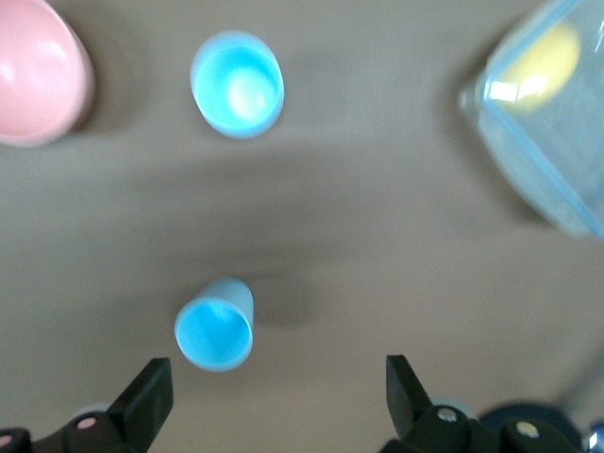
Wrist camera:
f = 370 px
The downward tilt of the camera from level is 75°.
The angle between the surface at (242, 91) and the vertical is 89°.
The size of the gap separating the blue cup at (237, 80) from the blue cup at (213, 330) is 158 mm.
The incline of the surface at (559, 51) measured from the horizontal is 6°.
